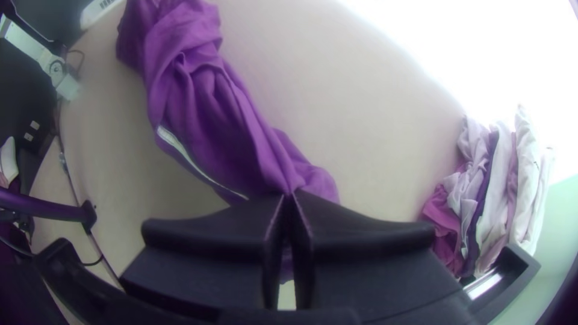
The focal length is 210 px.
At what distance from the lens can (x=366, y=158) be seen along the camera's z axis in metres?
0.31

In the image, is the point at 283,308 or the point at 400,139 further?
the point at 400,139

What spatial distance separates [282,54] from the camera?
14.30 inches

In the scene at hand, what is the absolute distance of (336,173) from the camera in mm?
294

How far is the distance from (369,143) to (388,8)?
45.0 cm

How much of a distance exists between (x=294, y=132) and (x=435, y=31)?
569 mm

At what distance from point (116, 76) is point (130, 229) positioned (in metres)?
0.32

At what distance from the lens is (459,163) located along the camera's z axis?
0.32 metres

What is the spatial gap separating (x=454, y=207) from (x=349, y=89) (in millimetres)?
278

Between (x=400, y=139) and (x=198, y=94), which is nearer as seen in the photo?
(x=198, y=94)

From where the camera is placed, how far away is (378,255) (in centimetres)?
3.7

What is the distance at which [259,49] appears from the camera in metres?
0.36

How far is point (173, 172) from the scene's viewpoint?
270 millimetres

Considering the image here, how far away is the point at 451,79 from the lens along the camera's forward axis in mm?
405

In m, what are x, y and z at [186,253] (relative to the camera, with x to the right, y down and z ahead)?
(-0.023, 0.026, 0.037)

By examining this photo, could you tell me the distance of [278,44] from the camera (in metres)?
0.37

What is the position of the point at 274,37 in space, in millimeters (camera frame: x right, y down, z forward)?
(-31, -200, 378)

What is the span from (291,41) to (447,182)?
39.8cm

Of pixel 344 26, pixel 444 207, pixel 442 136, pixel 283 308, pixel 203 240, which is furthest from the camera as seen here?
pixel 344 26

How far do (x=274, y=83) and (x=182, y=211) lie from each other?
0.812ft

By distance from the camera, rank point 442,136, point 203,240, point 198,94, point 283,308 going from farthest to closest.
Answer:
point 442,136 > point 283,308 > point 198,94 > point 203,240

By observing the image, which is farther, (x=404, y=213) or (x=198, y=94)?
(x=404, y=213)

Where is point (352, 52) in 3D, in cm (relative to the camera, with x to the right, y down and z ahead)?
(12.8, -17.4, 38.5)
